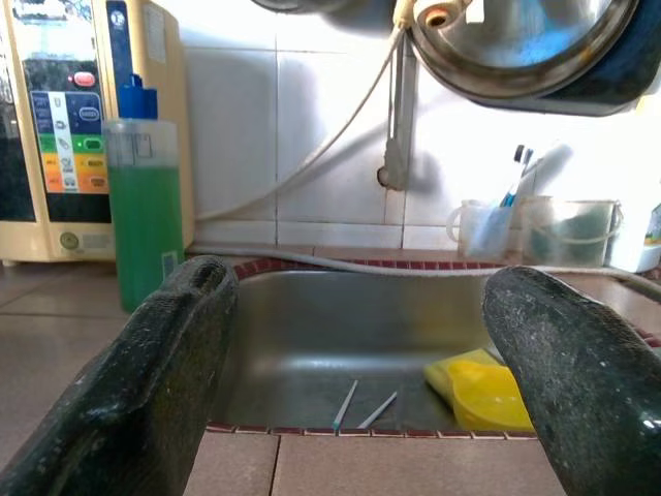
Along the viewing direction, how far away is pixel x=242, y=169 (millimetres)? -> Along the camera's viewing axis, pixel x=242, y=169 is 604 mm out.
Between pixel x=542, y=32 and pixel x=290, y=188, which is nearer the lens? -> From the camera's viewpoint, the closer of pixel x=290, y=188 and pixel x=542, y=32 is pixel x=542, y=32.
Going by depth from the camera, is pixel x=128, y=189 the nearer one relative to pixel x=580, y=120? -> Yes.
Can you tell if pixel x=325, y=360 is more than 300 mm away from the camera? -> Yes.
Pixel x=197, y=103 — depth (millimetres)? -> The distance between the lens and pixel x=197, y=103 is 580 mm.
Compute the norm of the vector from pixel x=325, y=360 to pixel x=128, y=189. In millimetres, please. -> Going straight from pixel x=325, y=360 to pixel x=128, y=189 covers 342 mm.
Give me the direct distance from pixel x=542, y=32 to pixel x=290, y=188. In millimetres, please. -> From pixel x=542, y=32 to pixel x=290, y=188 it is 374 mm.
Any idea how far pixel x=242, y=169 is from pixel x=580, y=120 (millimetres)? -> As the crow flies, pixel x=242, y=169 to pixel x=580, y=120 is 494 mm.
